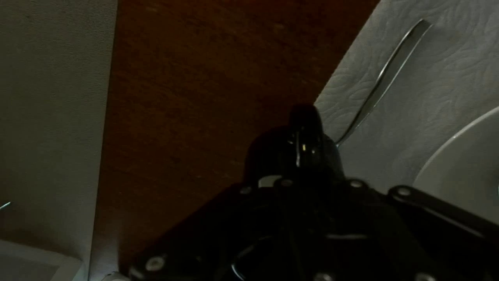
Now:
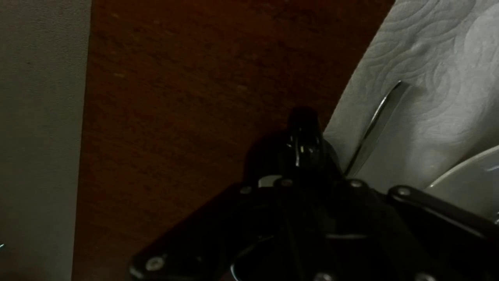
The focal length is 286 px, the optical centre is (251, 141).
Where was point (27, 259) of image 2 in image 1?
[33, 217]
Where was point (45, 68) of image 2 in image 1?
[45, 23]
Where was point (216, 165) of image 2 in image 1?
[244, 110]
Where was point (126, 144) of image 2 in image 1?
[155, 86]
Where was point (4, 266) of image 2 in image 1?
[11, 223]
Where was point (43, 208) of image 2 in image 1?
[48, 168]
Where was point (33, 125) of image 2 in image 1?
[35, 83]
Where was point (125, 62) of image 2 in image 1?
out of view
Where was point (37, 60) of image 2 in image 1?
[37, 14]
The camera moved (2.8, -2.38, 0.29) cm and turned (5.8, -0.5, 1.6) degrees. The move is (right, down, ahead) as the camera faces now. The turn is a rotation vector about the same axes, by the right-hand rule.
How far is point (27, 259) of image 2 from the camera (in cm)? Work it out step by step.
Match in image 1: (33, 217)
Lens distortion: small
Without the rotation = (33, 217) rotated by (-5.8, 0.5, -1.6) degrees = (32, 255)
Disparity in x = 32 - 27 = 5 px, too small to triangulate
Estimated depth ≈ 168.8 cm
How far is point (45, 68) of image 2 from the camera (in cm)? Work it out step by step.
Match in image 1: (45, 23)
Lens distortion: small
Without the rotation = (45, 23) rotated by (-5.8, 0.5, -1.6) degrees = (53, 62)
Disparity in x = 53 - 45 = 8 px, too small to triangulate
Estimated depth ≈ 106.6 cm
